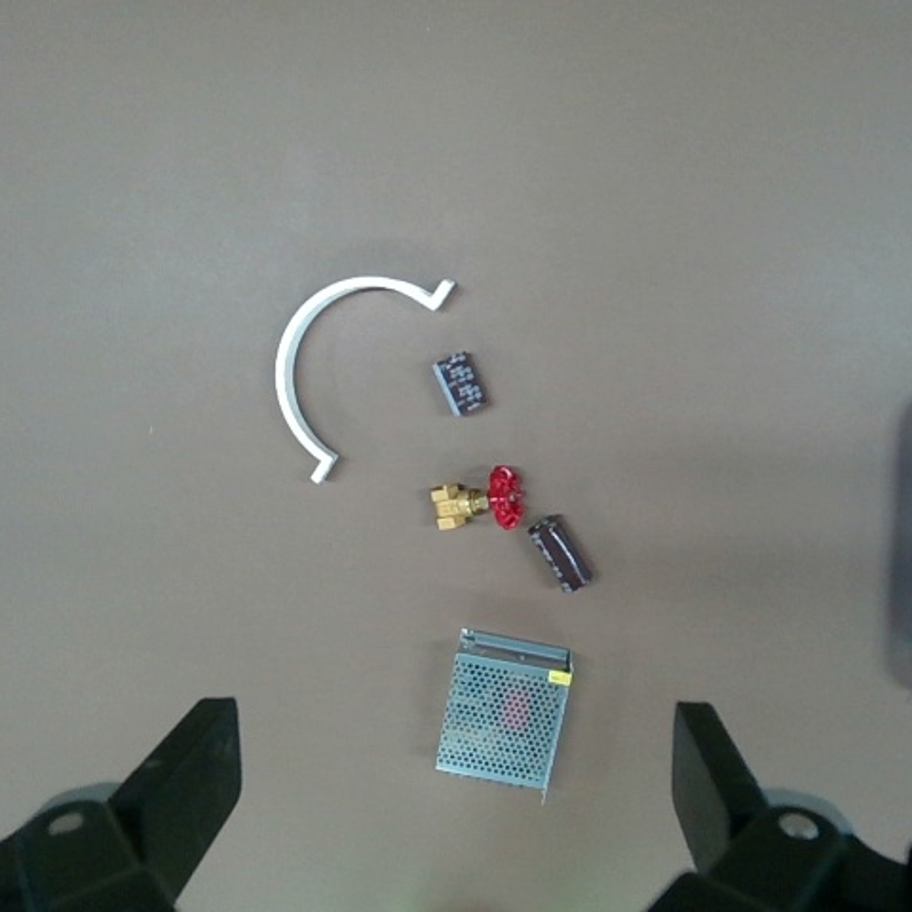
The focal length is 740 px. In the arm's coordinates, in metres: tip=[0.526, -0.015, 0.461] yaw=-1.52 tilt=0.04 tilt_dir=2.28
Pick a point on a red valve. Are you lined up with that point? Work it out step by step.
Red valve: at (506, 493)
Where the gripper would land: (506, 482)
Error right in the image ≈ 0.000 m
Error up in the image ≈ -0.008 m
Image right, in the arm's axes = (cos(yaw), sin(yaw)) = (cos(-1.52), sin(-1.52)) = (0.051, -0.999)
Image up, in the arm's axes = (-sin(yaw), cos(yaw)) = (0.999, 0.051)
Move = error right × image right + error up × image up = 0.000 × (0.051, -0.999) + (-0.008) × (0.999, 0.051) = (-0.008, 0.000) m
Target = tip + move = (0.526, -0.015) + (-0.008, 0.000) = (0.518, -0.015) m
Length of the move = √((-0.008)² + 0.000²) = 0.008 m
Lined up (within 0.02 m)? 0.008 < 0.02, so yes
